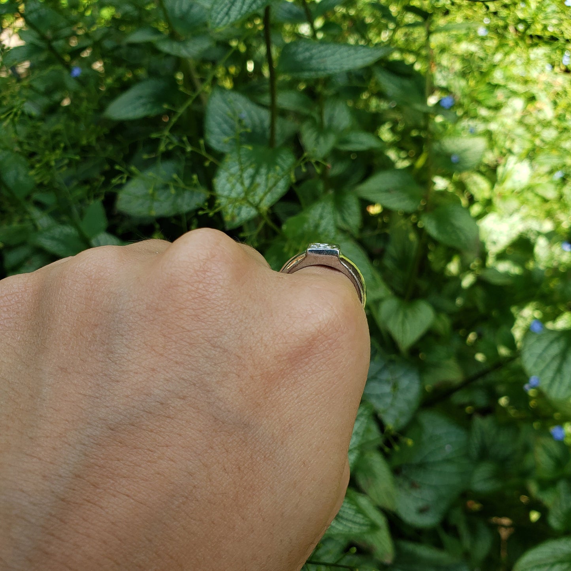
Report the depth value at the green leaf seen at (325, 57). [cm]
Approx. 59.0 centimeters.
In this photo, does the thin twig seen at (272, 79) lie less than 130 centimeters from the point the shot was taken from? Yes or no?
Yes.
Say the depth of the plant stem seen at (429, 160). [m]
Approx. 0.718 meters.
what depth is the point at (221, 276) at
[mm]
Approx. 426 millimeters.
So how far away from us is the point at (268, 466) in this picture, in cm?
Approx. 40.9 centimeters.
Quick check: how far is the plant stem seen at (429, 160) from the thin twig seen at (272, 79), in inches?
Approx. 8.1 inches.
